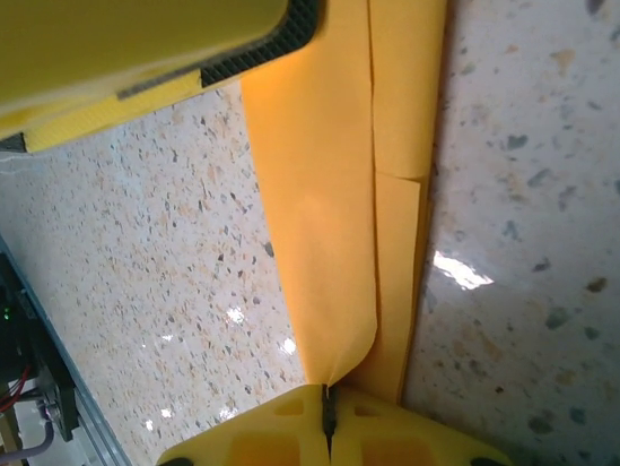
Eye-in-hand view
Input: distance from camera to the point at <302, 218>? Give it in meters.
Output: The camera is 0.085 meters from the point at <302, 218>.
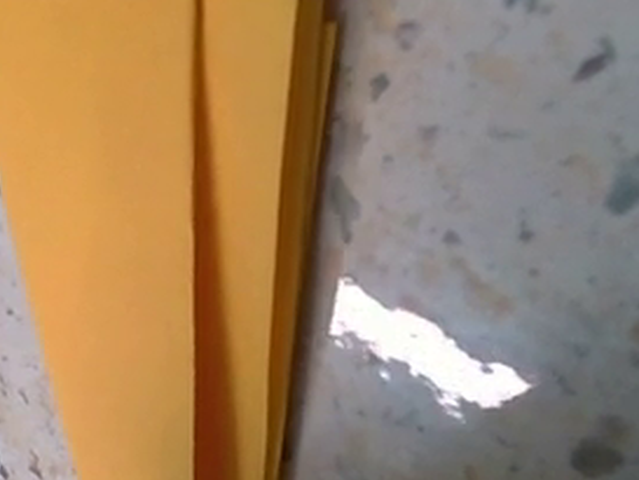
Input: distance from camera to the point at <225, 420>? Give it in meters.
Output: The camera is 0.074 meters from the point at <225, 420>.
